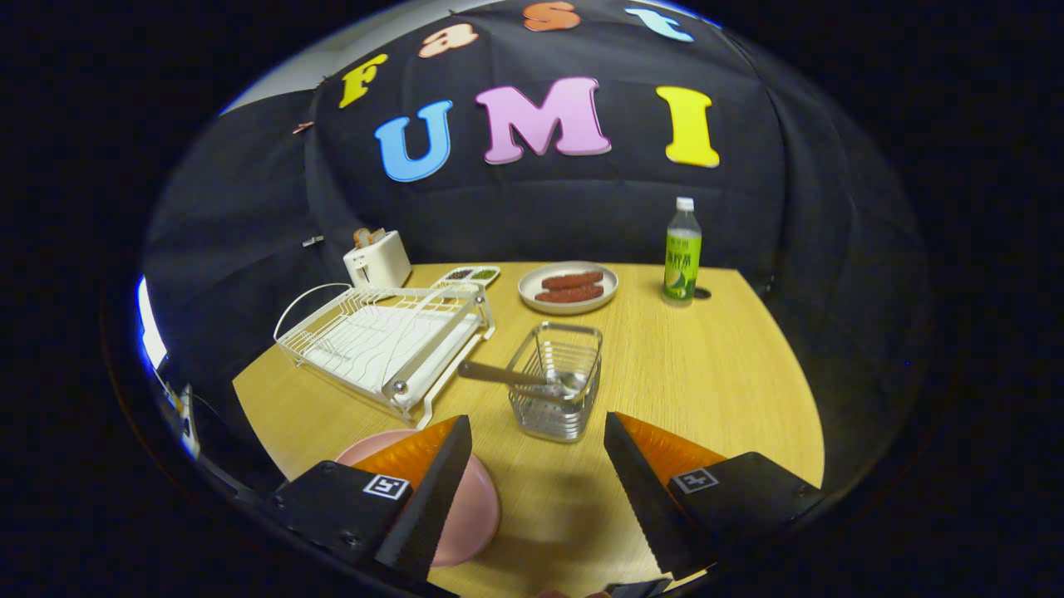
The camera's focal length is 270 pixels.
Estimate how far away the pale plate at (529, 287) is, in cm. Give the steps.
Real size ≈ 20.1 cm
Edge pixels: (518, 287), (616, 287)
Size in pixels = 616 - 518 = 98 px
Distance from the camera = focal length * real size / size in pixels = 270 * 20.1 / 98 = 55.4 cm
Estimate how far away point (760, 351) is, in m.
0.319
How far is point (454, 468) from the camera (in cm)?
10.0
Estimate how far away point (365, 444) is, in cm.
23.4
